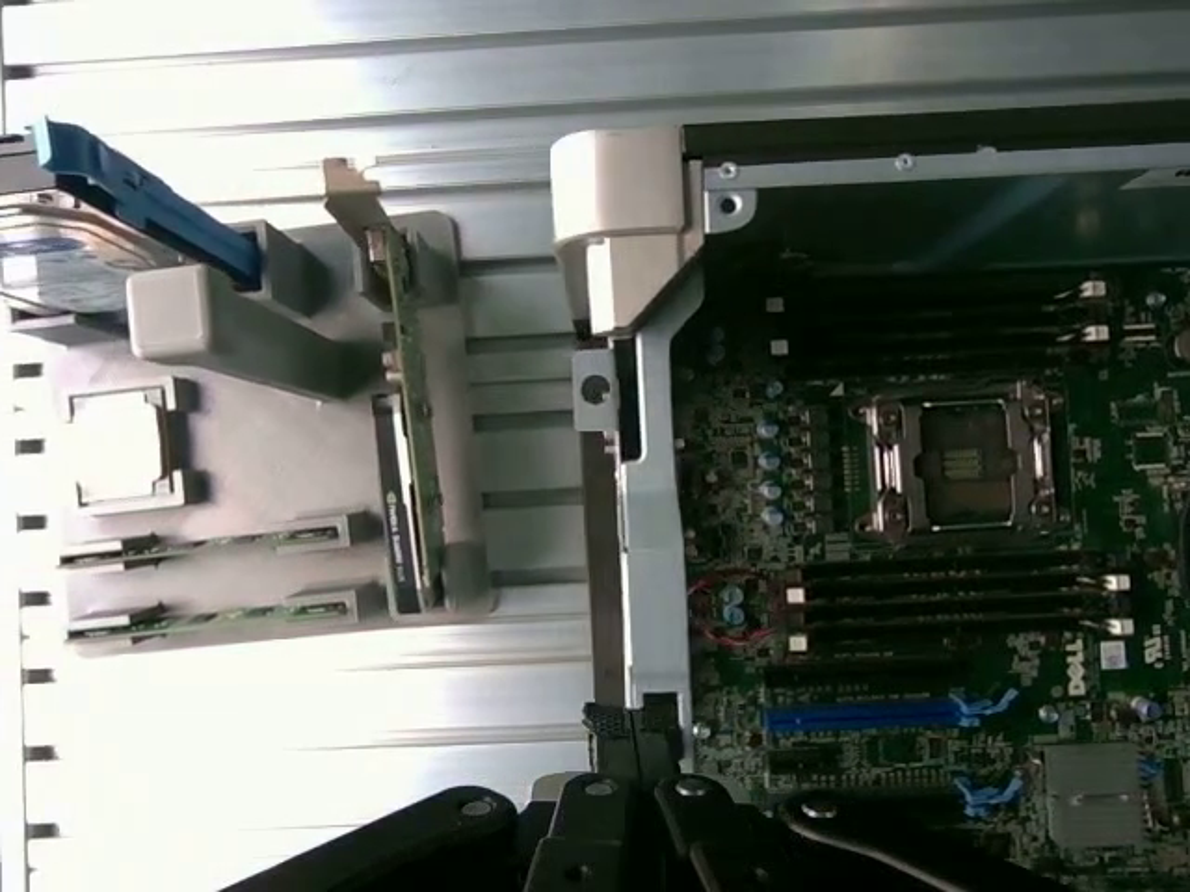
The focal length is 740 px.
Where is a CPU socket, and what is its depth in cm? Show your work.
Pixel: (960, 456)
Edge pixels: (872, 469), (1050, 454)
Size in the image = √((1050 - 872)² + (469 - 454)²) = 179 px
Actual size ≈ 8.5 cm
Depth = focal length · actual size / size in the image = 740 · 8.5 / 179 = 35.1 cm
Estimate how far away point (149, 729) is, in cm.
37.3
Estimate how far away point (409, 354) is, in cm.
30.6
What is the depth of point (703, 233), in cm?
20.7
